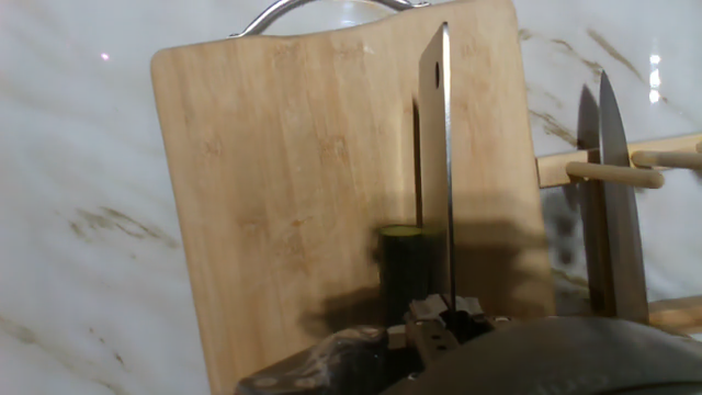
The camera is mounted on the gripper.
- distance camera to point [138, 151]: 13 inches
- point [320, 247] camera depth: 13 inches
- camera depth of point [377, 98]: 13 inches
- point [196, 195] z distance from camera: 13 inches
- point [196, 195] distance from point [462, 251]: 7 inches
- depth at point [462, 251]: 13 inches
